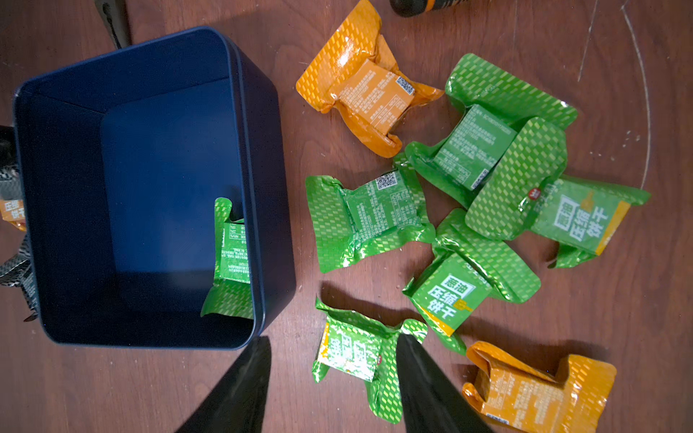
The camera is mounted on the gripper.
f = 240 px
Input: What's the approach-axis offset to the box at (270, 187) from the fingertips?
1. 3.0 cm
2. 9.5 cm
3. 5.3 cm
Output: 2. 9.5 cm
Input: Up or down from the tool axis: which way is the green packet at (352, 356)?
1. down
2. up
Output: 1. down
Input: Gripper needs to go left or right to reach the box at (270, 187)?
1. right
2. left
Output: 2. left
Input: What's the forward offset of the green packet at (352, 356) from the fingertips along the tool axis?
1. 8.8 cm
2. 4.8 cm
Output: 2. 4.8 cm
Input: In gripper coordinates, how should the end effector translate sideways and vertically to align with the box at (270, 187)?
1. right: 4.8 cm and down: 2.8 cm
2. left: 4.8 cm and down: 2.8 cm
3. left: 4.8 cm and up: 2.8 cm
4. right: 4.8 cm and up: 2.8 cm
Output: 3. left: 4.8 cm and up: 2.8 cm
